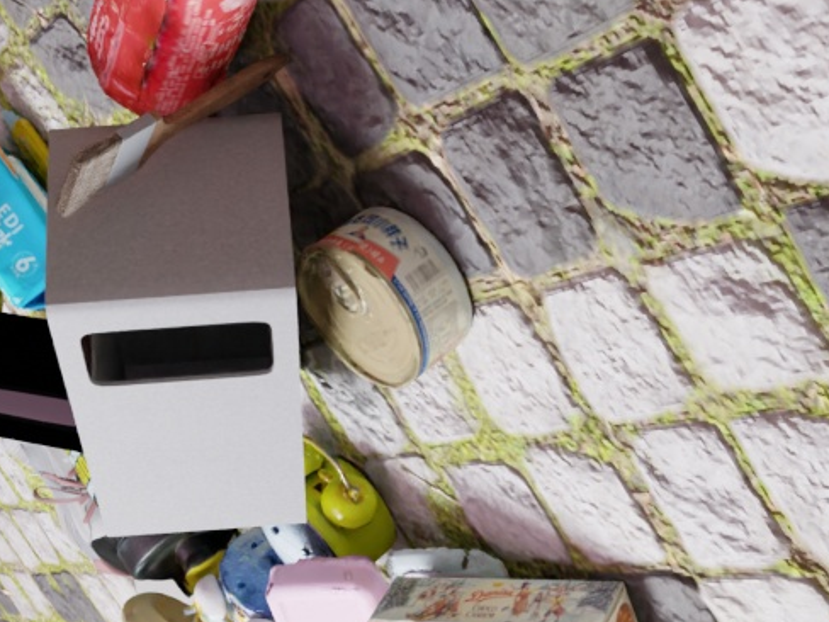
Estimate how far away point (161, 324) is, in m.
0.776
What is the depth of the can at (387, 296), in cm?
78.4
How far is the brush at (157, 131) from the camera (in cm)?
73.1
